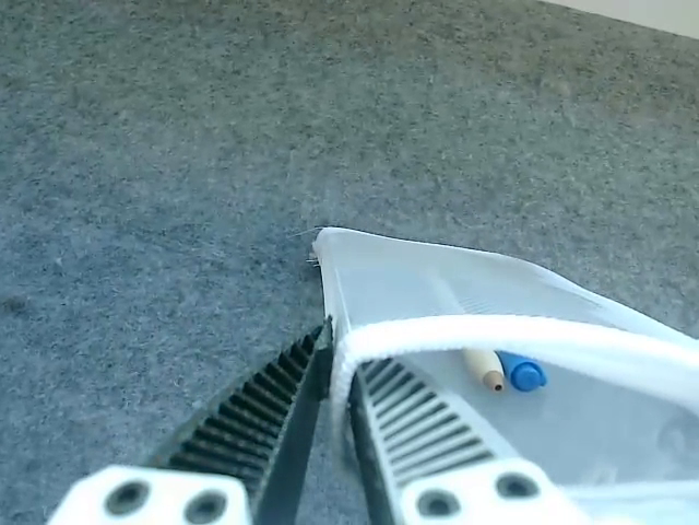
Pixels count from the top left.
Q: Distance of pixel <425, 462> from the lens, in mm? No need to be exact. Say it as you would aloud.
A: Eighty-four millimetres
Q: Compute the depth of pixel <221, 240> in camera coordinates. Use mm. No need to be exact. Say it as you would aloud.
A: Two hundred ninety-nine millimetres
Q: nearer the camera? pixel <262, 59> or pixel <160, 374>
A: Pixel <160, 374>
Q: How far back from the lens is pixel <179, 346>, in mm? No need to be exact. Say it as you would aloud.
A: Two hundred seventy millimetres
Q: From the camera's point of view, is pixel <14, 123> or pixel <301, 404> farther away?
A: Pixel <14, 123>
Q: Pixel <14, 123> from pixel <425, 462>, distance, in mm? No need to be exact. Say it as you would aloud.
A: Three hundred fifty-three millimetres
